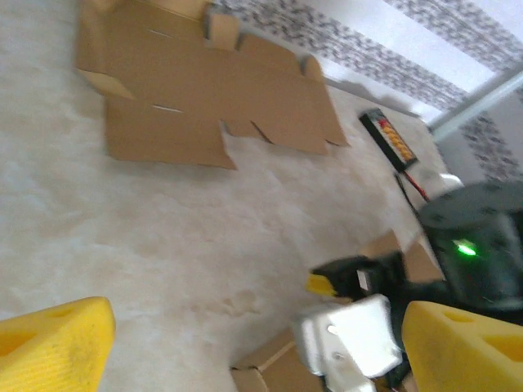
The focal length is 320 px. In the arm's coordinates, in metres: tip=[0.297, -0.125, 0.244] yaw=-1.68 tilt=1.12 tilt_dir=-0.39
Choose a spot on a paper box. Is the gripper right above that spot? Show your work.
Paper box: at (173, 85)
Going straight down, the gripper lands at: (113, 375)
Error right in the picture ≈ -0.010 m (measured in the arm's xy plane; from this camera angle, the point appears right of the landing spot)
Error up in the picture ≈ 0.351 m
Picture right, in the arm's axes = (cos(yaw), sin(yaw)) = (cos(-1.68), sin(-1.68)) = (-0.109, -0.994)
Picture up, in the arm's axes = (-sin(yaw), cos(yaw)) = (0.994, -0.109)
Move = error right × picture right + error up × picture up = -0.010 × (-0.109, -0.994) + 0.351 × (0.994, -0.109) = (0.350, -0.028) m
Target = tip + move = (0.297, -0.125) + (0.350, -0.028) = (0.647, -0.153) m
Distance to move = √(0.350² + (-0.028)²) = 0.351 m
Lined up (within 0.02 m)? 0.351 ≥ 0.02, so no
